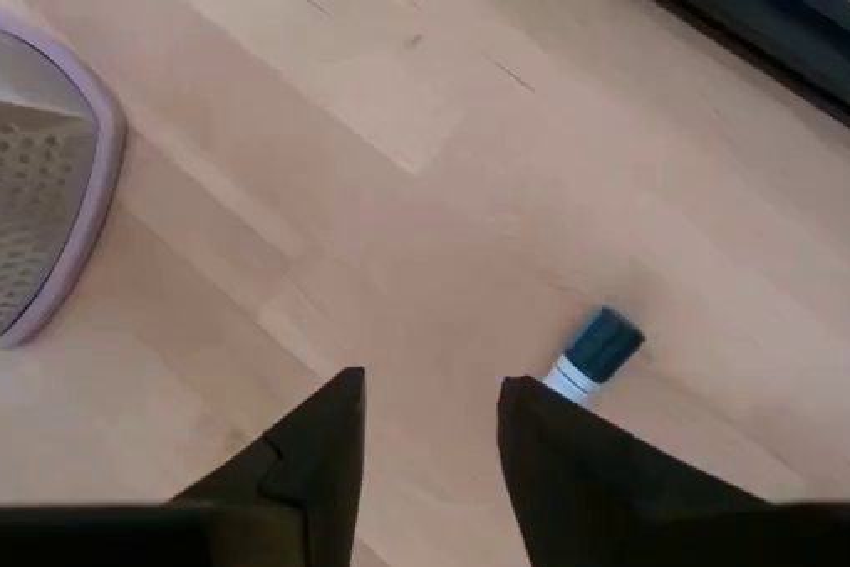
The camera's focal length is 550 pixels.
Q: The black cap is to the right of the end effector, true?
A: Yes.
Q: tcp to the black cap along the approach axis, how far
A rough figure will do.
A: Looks like 3 inches.
